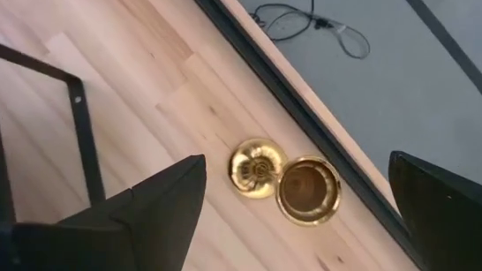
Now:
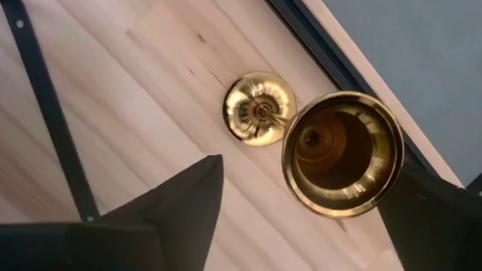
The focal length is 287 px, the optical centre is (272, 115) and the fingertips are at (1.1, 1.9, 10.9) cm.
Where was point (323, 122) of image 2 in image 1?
[300, 172]
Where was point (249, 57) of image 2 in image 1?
[250, 127]
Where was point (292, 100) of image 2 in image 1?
[284, 160]
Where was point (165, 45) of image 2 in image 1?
[185, 116]
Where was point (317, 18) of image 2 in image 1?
[303, 98]
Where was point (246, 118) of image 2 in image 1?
[247, 175]
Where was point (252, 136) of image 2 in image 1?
[251, 189]
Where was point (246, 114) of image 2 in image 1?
[247, 171]
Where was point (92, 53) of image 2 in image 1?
[128, 121]
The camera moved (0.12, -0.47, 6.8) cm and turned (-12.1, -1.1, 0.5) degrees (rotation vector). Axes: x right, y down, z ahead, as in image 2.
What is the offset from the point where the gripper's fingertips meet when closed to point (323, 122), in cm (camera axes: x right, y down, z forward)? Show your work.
Match in image 1: (300, 172)
Lens distortion: small
Corrected for the turn = (300, 172) rotated by (12.1, 1.1, -0.5) degrees = (305, 110)
Shift in x = 305 − 323 = -18 px
Pixels from centre = 305 − 272 = 33 px
Depth = (focal length × move right − pixels from centre × move ahead) ÷ shift = (287 × 0.12 − 33 × 6.8) ÷ (-18) = (34.44 − 224.4) ÷ (-18) = -189.96 ÷ (-18) = 10.6 cm
Right of the camera = (x − centre x) × depth ÷ focal length = (323 − 272) × 10.6 ÷ 287 = 1.9 cm
Down from the camera = (y − centre y) × depth ÷ focal length = (122 − 115) × 10.6 ÷ 287 = 0.3 cm
Offset = (right, down, depth) − fingertips = (1.9, 0.3, 10.6) − (1.1, 1.9, 10.9) = (0.8, -1.6, -0.3) cm
Between the fingers? maybe
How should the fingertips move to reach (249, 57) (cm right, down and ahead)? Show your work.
Match in image 1: (250, 127)
Lens distortion: small
Corrected for the turn = (250, 127) rotated by (12.1, 1.1, -0.5) degrees = (255, 66)
Shift in y = 66 − 57 = 9 px, too small to triangulate
Depth by eye ≈ 25.6 cm
Right of the camera = (x − centre x) × depth ÷ focal length = (249 − 272) × 25.6 ÷ 287 = -2.1 cm
Down from the camera = (y − centre y) × depth ÷ focal length = (57 − 115) × 25.6 ÷ 287 = -5.2 cm
Offset = (right, down, depth) − fingertips = (-2.1, -5.2, 25.6) − (1.1, 1.9, 10.9) = (-3.2, -7.1, 14.7) cm
Between the fingers? no
